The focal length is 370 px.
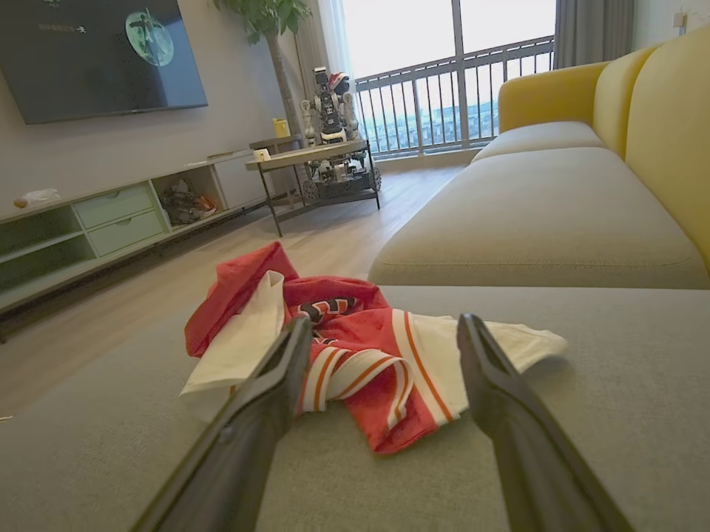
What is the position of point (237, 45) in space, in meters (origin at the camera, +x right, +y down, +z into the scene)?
(-0.859, -1.616, 2.686)

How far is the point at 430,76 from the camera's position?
2952 millimetres

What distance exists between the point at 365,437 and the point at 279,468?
0.202ft

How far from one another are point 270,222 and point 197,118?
2.739 feet

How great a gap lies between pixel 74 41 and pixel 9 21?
0.263 m

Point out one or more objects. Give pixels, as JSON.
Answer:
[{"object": "garment", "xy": [347, 346]}]

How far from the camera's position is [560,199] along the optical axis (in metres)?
0.758

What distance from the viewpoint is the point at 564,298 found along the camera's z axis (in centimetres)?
37.1

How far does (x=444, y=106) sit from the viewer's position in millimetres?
2991

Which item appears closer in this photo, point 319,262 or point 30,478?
point 30,478

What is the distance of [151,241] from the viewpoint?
1995 mm

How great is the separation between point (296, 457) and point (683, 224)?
746mm

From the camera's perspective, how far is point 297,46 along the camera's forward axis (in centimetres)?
309.2

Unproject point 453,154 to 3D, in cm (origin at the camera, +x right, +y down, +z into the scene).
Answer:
(83.4, -94.0, 302.9)

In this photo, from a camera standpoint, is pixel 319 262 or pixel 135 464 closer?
pixel 135 464

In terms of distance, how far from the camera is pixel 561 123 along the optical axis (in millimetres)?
1841

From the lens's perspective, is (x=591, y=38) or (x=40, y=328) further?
(x=591, y=38)

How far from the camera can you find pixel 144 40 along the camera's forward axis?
2131 millimetres
